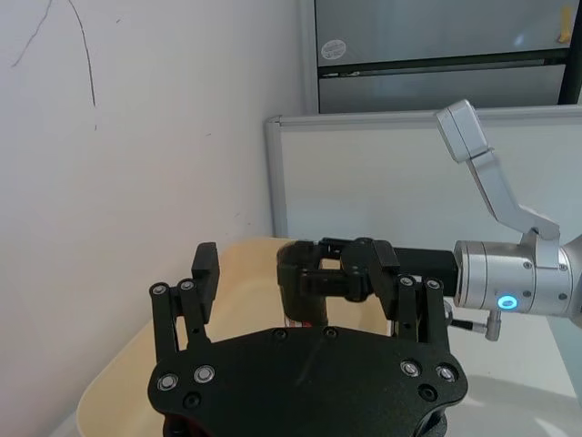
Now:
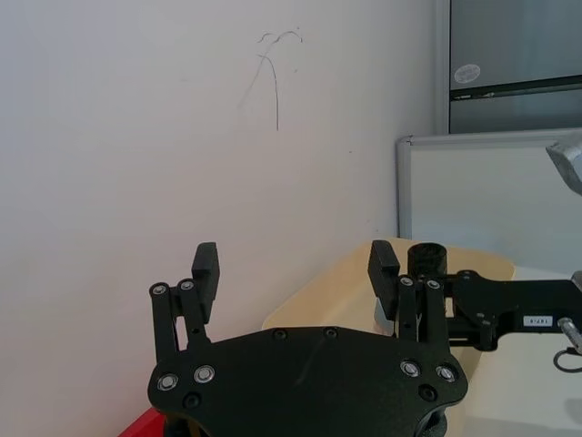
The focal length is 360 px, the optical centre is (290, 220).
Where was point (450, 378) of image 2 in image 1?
on the gripper
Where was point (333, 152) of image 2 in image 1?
[185, 134]
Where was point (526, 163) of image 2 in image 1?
[395, 145]
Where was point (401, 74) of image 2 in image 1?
[265, 43]
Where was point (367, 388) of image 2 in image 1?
on the gripper
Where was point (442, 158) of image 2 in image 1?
[314, 140]
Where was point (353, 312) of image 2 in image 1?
[224, 331]
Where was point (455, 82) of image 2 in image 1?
[322, 58]
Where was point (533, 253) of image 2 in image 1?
[404, 236]
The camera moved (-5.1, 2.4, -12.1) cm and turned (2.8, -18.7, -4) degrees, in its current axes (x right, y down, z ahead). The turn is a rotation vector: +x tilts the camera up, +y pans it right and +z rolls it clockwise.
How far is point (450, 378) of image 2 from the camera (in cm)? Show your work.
In image 1: it moves with the camera, so can't triangulate
Depth ≈ 11.4 cm
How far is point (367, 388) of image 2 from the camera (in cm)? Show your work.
In image 1: it moves with the camera, so can't triangulate
Depth ≈ 11.0 cm
